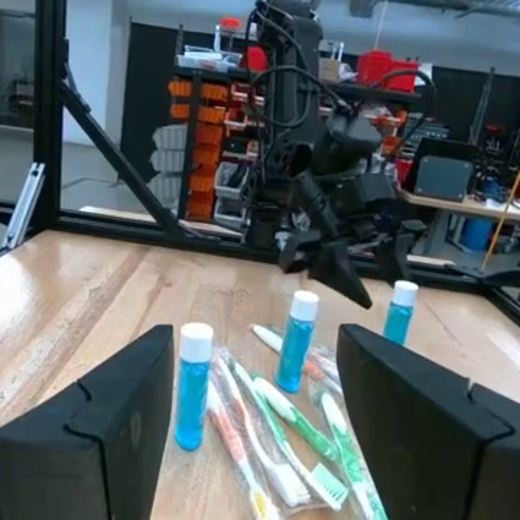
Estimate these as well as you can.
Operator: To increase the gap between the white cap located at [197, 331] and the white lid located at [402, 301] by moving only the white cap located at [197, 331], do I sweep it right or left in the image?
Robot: left
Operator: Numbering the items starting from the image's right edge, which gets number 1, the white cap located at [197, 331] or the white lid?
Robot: the white lid
